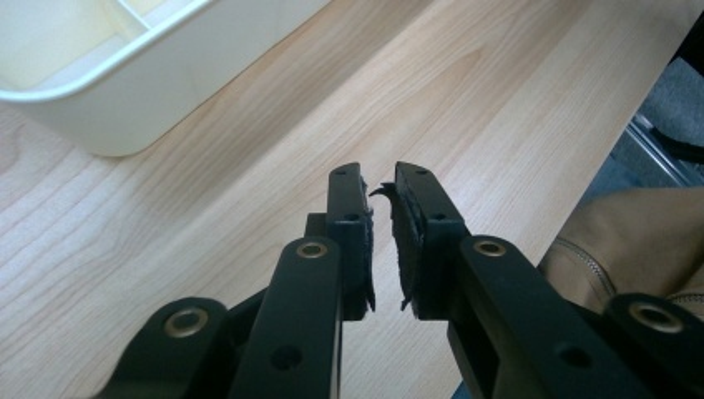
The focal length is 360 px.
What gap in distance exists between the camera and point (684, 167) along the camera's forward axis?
1.13 m

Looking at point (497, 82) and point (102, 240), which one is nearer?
point (102, 240)

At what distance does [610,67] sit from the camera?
0.924 feet

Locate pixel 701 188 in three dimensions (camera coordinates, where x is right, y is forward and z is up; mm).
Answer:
(264, 271, 8)

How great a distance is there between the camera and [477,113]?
0.795 ft

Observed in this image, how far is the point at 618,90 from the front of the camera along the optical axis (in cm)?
27.8

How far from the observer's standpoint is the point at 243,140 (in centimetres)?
20.1

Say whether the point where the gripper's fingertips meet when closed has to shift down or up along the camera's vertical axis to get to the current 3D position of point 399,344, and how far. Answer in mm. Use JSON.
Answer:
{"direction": "down", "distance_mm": 72}

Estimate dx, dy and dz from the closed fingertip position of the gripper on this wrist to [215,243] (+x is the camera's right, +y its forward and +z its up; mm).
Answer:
(-80, 72, -15)

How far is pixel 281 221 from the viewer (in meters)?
0.20

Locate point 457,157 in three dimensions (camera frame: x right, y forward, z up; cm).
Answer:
(6.7, 23.1, 2.7)

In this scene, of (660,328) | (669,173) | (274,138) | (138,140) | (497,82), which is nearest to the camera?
(660,328)

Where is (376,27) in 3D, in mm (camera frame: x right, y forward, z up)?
(16, 238, 114)

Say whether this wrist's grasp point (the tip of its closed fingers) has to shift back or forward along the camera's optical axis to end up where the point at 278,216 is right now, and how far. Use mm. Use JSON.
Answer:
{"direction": "forward", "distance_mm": 83}

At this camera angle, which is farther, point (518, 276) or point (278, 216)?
point (278, 216)

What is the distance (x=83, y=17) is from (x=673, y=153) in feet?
4.84

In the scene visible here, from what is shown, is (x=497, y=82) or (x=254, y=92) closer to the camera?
(x=254, y=92)

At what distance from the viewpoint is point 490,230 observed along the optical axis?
8.89 inches

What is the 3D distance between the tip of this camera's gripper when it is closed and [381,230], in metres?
0.10

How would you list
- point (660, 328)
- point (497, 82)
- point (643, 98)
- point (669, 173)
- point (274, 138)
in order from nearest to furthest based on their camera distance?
1. point (660, 328)
2. point (274, 138)
3. point (497, 82)
4. point (643, 98)
5. point (669, 173)

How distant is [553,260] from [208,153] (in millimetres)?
241

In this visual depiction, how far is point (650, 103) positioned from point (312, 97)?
1.39m

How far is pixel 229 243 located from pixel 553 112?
0.24 meters

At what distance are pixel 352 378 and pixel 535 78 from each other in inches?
9.30

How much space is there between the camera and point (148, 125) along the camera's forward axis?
6.57 inches

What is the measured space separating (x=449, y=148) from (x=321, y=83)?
0.09 metres

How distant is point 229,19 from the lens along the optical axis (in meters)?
0.15
